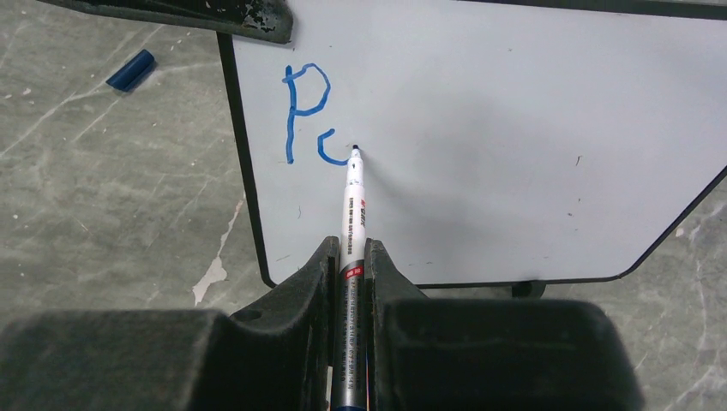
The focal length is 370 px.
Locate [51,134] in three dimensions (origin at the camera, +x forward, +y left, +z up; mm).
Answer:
(294, 256, 55)

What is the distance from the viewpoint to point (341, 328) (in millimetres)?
116

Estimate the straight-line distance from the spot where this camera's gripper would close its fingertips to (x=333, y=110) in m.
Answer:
0.075

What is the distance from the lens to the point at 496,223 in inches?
9.86

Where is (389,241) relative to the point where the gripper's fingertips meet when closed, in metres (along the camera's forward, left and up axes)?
(0.103, -0.019, -0.006)

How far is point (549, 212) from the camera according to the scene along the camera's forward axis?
24.8cm

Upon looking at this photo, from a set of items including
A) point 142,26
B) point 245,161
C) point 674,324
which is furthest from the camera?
point 674,324

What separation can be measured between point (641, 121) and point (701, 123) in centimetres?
3.7

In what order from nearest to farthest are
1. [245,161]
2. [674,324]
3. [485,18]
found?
[485,18] < [245,161] < [674,324]

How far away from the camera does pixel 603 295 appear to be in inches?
13.45

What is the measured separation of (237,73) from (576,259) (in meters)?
0.271

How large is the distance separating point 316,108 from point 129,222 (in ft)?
0.675

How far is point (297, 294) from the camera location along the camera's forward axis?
0.093 meters

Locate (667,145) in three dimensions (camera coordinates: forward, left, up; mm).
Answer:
(216, -174, 35)

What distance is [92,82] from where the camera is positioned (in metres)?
0.307

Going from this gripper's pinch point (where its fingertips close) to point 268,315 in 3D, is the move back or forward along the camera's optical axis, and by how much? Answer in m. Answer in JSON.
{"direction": "back", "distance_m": 0.071}

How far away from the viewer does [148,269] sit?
0.287 m

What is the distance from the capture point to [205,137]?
313 mm

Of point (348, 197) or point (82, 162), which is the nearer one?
point (348, 197)

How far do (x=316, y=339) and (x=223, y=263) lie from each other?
9.28 inches

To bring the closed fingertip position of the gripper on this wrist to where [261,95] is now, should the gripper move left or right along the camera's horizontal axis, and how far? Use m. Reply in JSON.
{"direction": "left", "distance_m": 0.046}

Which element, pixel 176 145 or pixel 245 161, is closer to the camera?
pixel 245 161

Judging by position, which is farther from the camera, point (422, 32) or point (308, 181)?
point (308, 181)

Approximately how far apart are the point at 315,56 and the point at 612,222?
0.231 meters

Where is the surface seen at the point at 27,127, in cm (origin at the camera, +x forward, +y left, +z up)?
(29.3, 27.3, 6.1)

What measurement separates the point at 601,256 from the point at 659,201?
6.0 cm

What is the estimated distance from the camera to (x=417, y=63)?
6.72 inches
